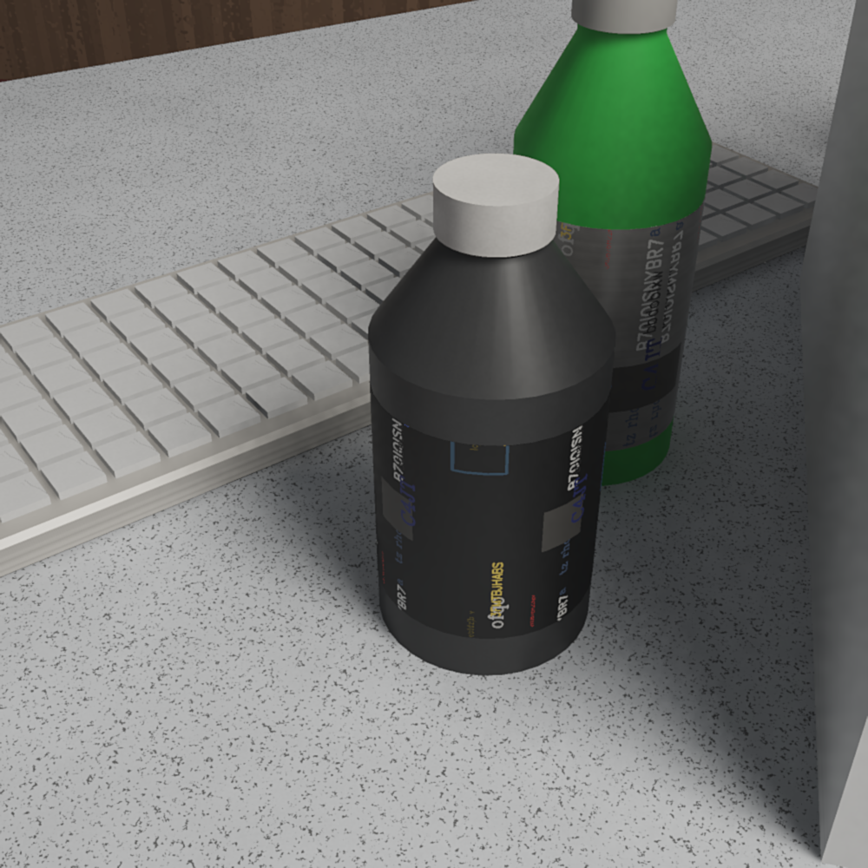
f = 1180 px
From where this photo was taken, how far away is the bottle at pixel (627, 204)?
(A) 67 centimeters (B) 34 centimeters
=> B
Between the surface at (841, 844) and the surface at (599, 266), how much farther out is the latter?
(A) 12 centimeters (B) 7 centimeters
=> B
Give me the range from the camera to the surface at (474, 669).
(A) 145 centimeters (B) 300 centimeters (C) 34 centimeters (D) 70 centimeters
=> C
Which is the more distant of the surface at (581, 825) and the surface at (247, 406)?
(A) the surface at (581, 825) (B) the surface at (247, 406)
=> B
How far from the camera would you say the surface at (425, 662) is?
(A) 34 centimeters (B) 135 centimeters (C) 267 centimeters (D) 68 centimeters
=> A
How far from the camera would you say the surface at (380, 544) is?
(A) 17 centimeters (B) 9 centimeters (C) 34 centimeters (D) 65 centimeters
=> C
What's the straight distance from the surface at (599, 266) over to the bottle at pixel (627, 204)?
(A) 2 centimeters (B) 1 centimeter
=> A
